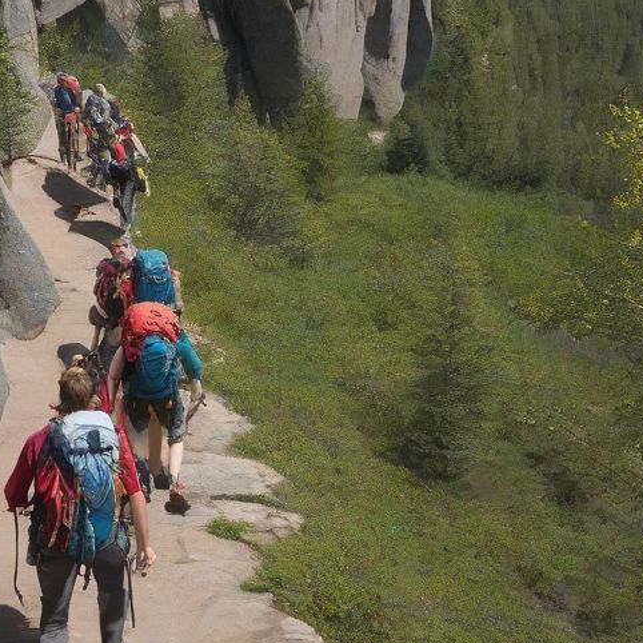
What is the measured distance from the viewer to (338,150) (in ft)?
127

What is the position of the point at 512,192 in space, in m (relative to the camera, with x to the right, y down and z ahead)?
(10.87, -7.47, 52.25)

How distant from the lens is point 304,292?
24.6 meters

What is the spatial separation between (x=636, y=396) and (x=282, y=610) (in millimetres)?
8605

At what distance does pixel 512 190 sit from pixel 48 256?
40.4m

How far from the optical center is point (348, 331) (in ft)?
76.2

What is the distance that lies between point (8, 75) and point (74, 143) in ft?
7.06

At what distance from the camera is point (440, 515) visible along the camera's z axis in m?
15.4

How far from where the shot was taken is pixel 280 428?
1408 cm

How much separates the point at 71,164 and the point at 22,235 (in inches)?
312

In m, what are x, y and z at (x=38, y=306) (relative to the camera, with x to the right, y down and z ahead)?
(-4.11, -0.23, 12.91)

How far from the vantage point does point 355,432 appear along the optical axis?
56.4 ft

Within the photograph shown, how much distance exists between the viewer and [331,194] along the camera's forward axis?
127ft

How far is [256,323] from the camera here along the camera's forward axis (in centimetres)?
1947

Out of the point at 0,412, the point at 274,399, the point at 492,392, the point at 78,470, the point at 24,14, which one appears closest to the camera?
the point at 78,470

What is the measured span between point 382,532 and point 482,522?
377 cm

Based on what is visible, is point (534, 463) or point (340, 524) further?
point (534, 463)

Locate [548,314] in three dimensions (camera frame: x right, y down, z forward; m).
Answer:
(3.95, -0.18, 16.32)

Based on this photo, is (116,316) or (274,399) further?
(274,399)

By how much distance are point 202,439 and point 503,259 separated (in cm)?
2857

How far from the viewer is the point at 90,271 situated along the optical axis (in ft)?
52.4

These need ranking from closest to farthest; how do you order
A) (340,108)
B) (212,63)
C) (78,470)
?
(78,470) → (212,63) → (340,108)

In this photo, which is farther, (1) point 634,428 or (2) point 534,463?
(2) point 534,463
